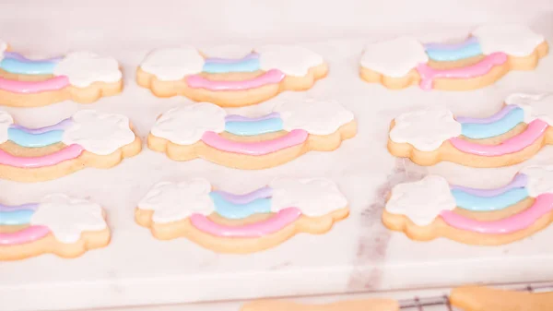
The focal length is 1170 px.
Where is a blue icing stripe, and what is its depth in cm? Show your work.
Position in the image: (488, 200)
Opposite edges: (455, 201), (527, 196)
Apparent size = sqrt((527 - 455)^2 + (201 - 196)^2) = 72 px
Real size ≈ 3.4 cm
Depth = focal length * real size / apparent size = 1170 * 3.4 / 72 = 55.2 cm
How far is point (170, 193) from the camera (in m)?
0.560
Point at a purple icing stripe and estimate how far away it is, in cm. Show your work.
Position in the image: (495, 192)
Opposite edges: (452, 189), (527, 182)
Apparent size = sqrt((527 - 452)^2 + (189 - 182)^2) = 75 px
Real size ≈ 3.6 cm
Depth = focal length * real size / apparent size = 1170 * 3.6 / 75 = 56.2 cm
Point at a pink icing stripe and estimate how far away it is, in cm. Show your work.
Position in the image: (247, 228)
Opposite edges: (193, 225), (300, 215)
Apparent size = sqrt((300 - 193)^2 + (225 - 215)^2) = 107 px
Real size ≈ 5.0 cm
Depth = focal length * real size / apparent size = 1170 * 5.0 / 107 = 54.7 cm
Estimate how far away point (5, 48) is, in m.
0.642
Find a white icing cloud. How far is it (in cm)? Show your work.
Position in the image: (307, 196)
Opposite edges: (273, 193), (347, 200)
Apparent size = sqrt((347 - 273)^2 + (200 - 193)^2) = 74 px
Real size ≈ 3.5 cm
Depth = focal length * real size / apparent size = 1170 * 3.5 / 74 = 55.3 cm
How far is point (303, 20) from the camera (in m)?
0.659
